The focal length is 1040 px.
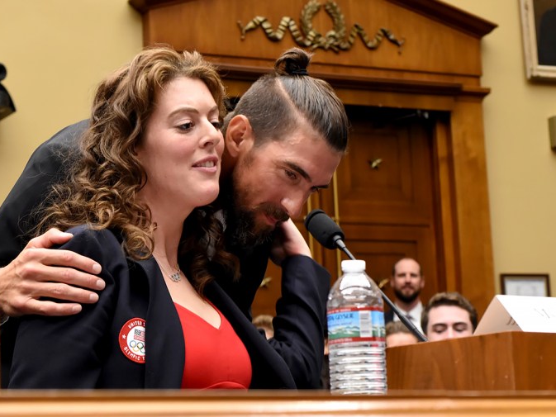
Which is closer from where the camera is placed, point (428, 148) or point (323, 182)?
point (323, 182)

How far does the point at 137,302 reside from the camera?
1.91 meters

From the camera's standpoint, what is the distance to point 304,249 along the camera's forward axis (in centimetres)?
258

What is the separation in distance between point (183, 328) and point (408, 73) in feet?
16.0

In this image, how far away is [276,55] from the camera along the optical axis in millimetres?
6184

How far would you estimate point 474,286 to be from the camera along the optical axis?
6525 millimetres

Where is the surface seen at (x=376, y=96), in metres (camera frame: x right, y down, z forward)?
(0.61, -0.70, 6.51)

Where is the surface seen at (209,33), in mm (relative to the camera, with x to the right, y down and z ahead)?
(-399, -1020, 6053)

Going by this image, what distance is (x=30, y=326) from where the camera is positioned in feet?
5.93

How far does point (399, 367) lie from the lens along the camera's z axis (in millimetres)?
1985

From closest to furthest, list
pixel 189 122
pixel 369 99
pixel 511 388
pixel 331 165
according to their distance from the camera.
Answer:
pixel 511 388 < pixel 189 122 < pixel 331 165 < pixel 369 99

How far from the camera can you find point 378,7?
6566 mm

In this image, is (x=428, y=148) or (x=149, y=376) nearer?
(x=149, y=376)

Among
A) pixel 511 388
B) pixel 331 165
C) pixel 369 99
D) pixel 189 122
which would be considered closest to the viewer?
pixel 511 388

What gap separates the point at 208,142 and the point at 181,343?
0.43 m

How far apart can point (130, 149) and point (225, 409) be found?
1092 mm

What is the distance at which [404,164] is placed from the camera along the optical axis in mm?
6807

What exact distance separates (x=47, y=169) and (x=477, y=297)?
4.58 metres

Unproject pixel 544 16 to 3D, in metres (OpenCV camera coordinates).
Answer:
(1.77, -1.27, 6.93)

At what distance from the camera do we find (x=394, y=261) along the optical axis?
261 inches

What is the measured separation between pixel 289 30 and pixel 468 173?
1.48 metres

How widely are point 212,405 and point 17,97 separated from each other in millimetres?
4893

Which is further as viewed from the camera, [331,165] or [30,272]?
[331,165]
